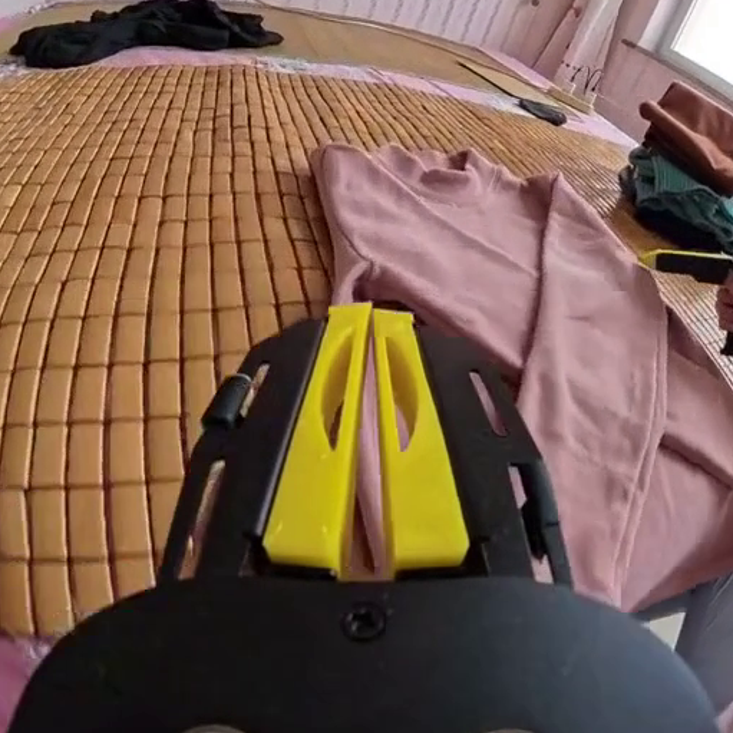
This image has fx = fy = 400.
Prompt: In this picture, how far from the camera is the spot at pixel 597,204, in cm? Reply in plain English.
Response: The distance between the lens and the spot at pixel 597,204 is 67 centimetres.

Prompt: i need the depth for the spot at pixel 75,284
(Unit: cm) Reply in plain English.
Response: From the viewpoint of this photo, the spot at pixel 75,284 is 28 centimetres away.

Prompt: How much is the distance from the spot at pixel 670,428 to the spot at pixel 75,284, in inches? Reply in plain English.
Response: The spot at pixel 670,428 and the spot at pixel 75,284 are 22 inches apart.

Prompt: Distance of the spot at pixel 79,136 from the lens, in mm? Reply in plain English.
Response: Seen from the camera, the spot at pixel 79,136 lies at a depth of 411 millimetres.

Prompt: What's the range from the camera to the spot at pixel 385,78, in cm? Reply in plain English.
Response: Measured from the camera, the spot at pixel 385,78 is 83 centimetres away.

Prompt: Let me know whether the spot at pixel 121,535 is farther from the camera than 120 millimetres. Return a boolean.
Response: True

